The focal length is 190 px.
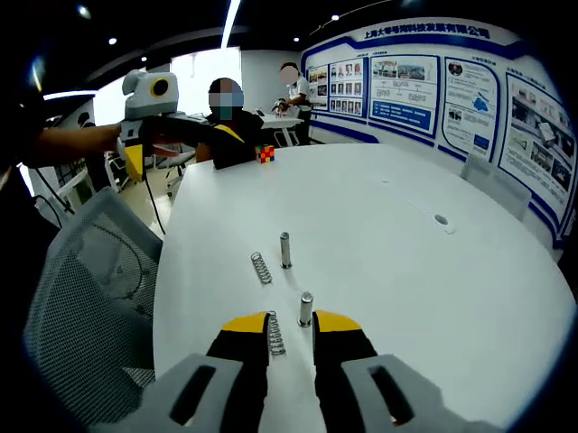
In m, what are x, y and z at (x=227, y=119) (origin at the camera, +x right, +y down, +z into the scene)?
(-0.352, -0.565, 0.879)

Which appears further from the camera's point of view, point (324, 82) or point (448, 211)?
point (324, 82)

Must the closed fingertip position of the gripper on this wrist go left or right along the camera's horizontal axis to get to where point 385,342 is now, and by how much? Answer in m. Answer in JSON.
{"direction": "right", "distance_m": 0.102}

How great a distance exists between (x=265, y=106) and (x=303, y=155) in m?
4.173

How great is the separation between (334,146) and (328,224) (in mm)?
652

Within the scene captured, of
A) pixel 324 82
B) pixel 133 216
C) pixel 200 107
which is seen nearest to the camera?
pixel 133 216

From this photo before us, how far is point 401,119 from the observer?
1.910 metres

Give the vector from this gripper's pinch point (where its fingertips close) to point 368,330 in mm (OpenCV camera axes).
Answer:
(85, 62, 58)

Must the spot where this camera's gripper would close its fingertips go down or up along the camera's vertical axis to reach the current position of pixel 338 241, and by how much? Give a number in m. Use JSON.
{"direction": "up", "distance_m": 0.032}

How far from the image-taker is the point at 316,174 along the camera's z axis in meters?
0.557

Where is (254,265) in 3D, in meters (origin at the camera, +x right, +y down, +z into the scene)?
(-0.056, 0.062, 0.272)

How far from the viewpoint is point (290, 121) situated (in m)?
2.035

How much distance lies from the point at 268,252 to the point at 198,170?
0.537 metres

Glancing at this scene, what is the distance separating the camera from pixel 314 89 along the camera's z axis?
346.5 cm

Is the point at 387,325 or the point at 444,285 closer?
the point at 387,325

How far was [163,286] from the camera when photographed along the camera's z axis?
23.1 centimetres

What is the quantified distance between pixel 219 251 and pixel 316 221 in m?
0.185

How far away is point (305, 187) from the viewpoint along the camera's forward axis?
48.3 centimetres

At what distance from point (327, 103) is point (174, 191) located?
3.228m

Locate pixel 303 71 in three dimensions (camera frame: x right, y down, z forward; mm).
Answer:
(288, -3739, 3584)

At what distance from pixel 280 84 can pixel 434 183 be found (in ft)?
15.149

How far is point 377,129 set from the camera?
7.807ft

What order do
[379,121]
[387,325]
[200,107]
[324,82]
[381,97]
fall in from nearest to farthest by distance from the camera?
[387,325] < [381,97] < [379,121] < [324,82] < [200,107]

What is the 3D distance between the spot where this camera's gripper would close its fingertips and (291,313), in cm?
9.5

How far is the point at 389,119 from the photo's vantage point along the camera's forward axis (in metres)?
2.092

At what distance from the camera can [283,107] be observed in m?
2.377

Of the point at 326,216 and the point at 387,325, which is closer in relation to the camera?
the point at 387,325
